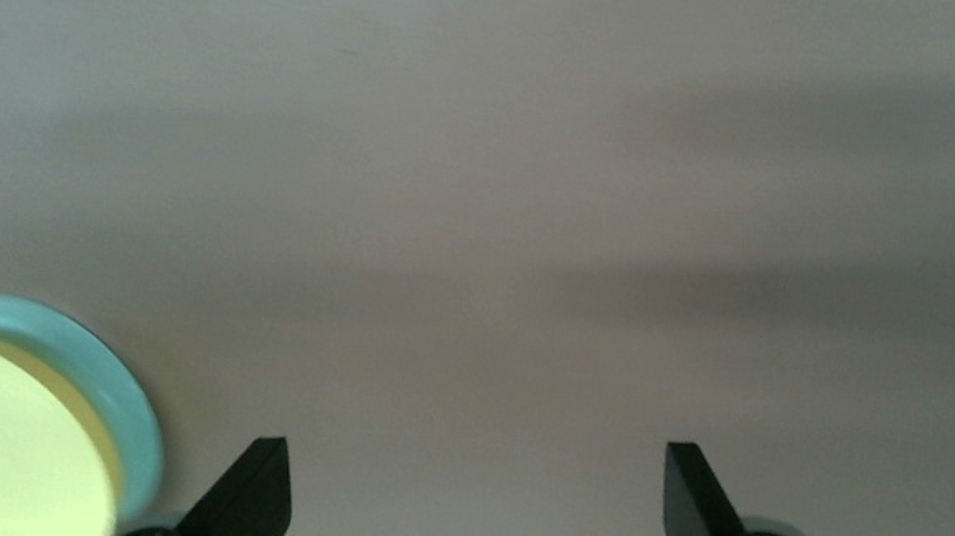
1. Give the straight-line distance between the yellow plate located at (x=43, y=474) and the tool tip.
Distance is 35.4 cm.
